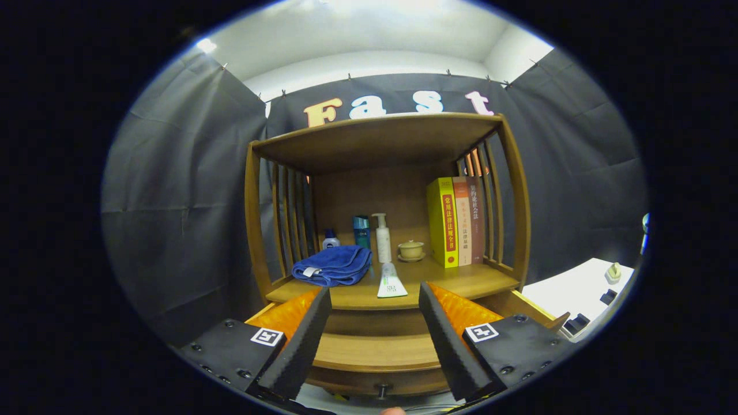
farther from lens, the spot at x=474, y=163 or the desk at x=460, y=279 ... The spot at x=474, y=163.
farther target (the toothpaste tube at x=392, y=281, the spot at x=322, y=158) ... The spot at x=322, y=158.
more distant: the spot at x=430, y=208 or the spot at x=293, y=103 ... The spot at x=293, y=103.
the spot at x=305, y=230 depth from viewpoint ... 61.2 centimeters.
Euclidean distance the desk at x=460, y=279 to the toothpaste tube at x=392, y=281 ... 15.8 centimeters.
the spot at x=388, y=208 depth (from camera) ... 65.0 centimeters.
